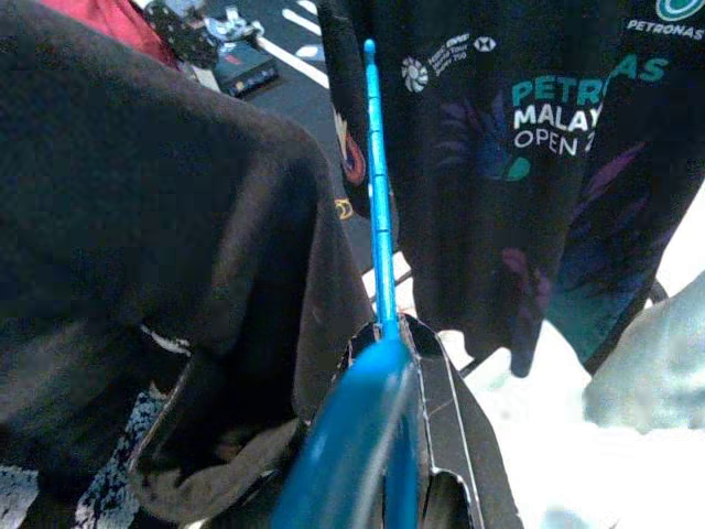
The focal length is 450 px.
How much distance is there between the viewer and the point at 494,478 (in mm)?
65

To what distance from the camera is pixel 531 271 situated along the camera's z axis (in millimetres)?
508

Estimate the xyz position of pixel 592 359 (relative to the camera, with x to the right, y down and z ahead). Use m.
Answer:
(0.358, 0.144, 0.667)

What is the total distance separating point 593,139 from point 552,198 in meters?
0.06

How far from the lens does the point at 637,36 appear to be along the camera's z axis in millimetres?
333

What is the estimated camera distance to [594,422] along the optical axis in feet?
2.40

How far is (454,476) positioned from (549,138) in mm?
395

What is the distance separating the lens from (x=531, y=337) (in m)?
0.58

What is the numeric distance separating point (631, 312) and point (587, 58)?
343mm

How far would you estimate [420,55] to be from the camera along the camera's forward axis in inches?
14.41

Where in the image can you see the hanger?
(380, 248)

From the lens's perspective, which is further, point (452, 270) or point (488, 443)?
point (452, 270)

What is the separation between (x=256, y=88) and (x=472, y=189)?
1.07m

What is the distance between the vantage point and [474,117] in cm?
41.3

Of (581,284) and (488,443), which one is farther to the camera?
(581,284)

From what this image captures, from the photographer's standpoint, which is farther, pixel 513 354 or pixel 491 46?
pixel 513 354

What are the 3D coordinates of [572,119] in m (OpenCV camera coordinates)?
(0.182, -0.122, 0.371)

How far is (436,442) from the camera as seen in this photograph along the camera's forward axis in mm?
69
